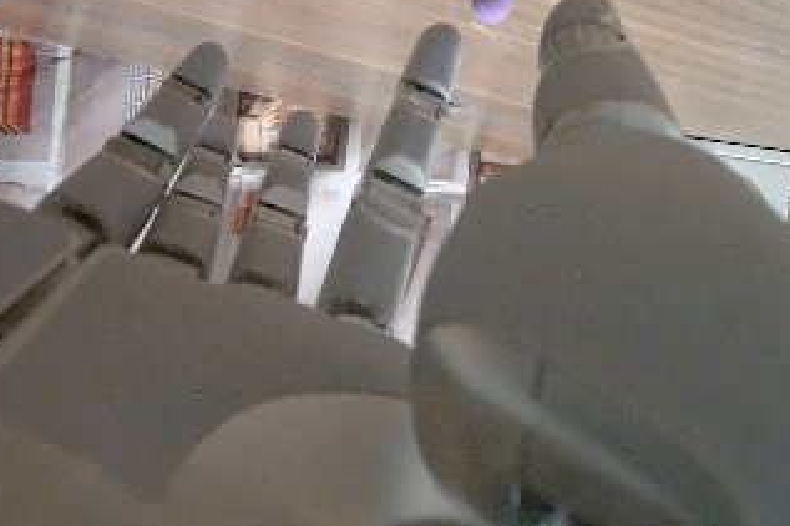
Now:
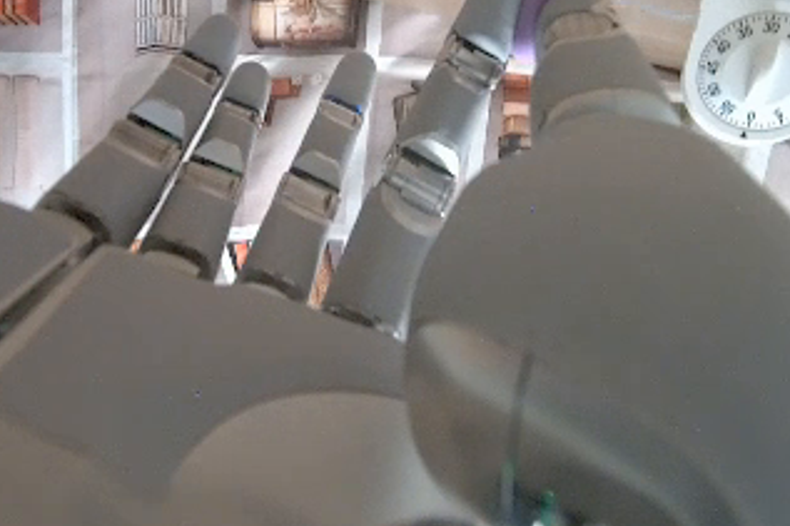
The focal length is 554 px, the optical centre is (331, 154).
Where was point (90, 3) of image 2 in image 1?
[81, 115]
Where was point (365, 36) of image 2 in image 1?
[345, 152]
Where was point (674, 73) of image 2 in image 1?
hidden
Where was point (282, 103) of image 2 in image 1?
hidden
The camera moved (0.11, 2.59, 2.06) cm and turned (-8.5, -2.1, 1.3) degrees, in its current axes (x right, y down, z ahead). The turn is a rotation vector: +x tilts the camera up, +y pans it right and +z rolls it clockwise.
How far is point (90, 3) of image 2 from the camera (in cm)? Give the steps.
Match in image 1: (81, 115)
Lens distortion: small, but non-square pixels can throw off triangulation
Depth ~ 66.1 cm
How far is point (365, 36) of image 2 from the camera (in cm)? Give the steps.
Match in image 1: (345, 152)
Lens distortion: small, but non-square pixels can throw off triangulation
Depth ~ 67.7 cm
